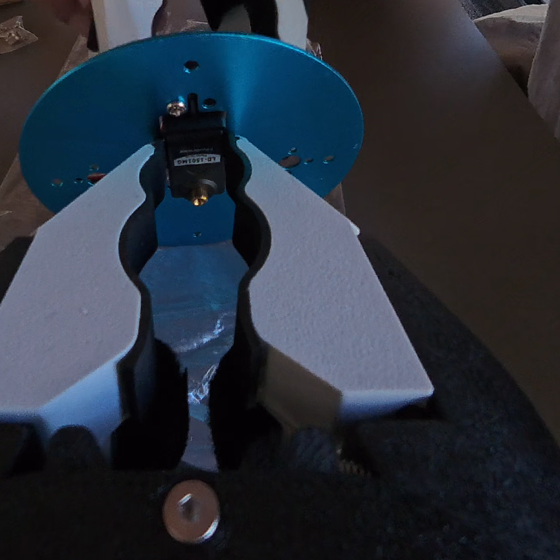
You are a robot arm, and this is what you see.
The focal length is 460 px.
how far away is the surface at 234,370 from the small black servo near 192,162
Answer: Somewhere around 9.2cm.
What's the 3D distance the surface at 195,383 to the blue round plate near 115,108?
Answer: Around 10.9cm, point to point.
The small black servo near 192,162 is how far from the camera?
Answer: 12.8cm from the camera.
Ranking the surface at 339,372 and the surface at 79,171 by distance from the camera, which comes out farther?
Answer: The surface at 79,171, I'd say.
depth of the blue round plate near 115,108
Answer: Maybe 12.0cm.
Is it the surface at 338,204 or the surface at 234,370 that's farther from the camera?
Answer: The surface at 338,204 lies farther out.
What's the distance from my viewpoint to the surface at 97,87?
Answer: It's 11.3cm away.
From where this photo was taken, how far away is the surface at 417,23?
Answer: Approximately 36.6cm.
